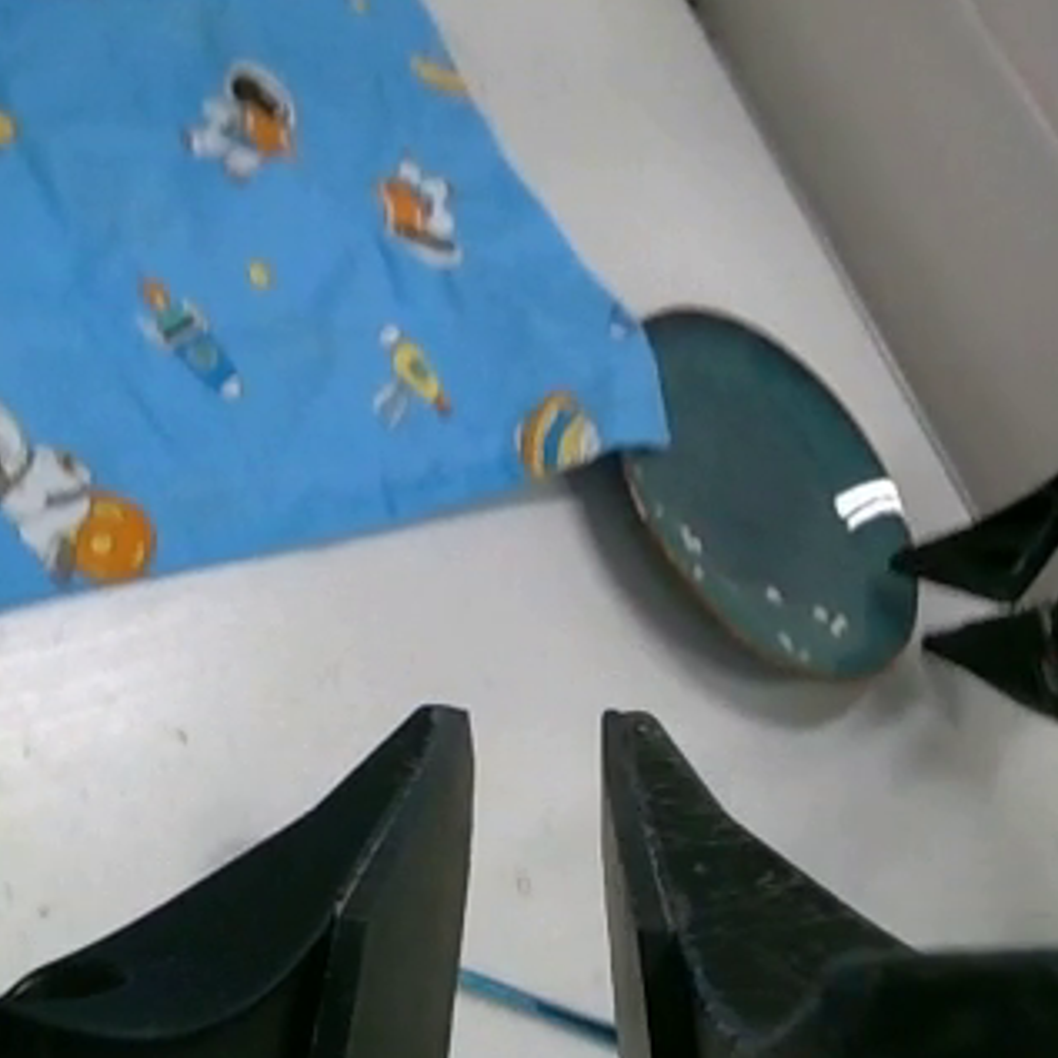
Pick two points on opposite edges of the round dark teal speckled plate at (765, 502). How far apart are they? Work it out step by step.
Real size ≈ 20.6 cm
Opposite edges: (652, 345), (890, 663)
Size in pixels = √((890 - 652)² + (663 - 345)²) = 397 px
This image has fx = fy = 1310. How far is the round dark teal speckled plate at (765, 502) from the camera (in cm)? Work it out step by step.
Distance = focal length × real size / size in pixels = 1310 × 20.6 / 397 = 68.0 cm
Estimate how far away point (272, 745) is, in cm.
44.7
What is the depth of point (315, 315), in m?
0.547
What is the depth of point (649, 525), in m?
0.601
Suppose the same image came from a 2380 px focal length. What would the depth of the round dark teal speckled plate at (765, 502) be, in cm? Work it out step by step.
Distance = focal length × real size / size in pixels = 2380 × 20.6 / 397 = 123.5 cm
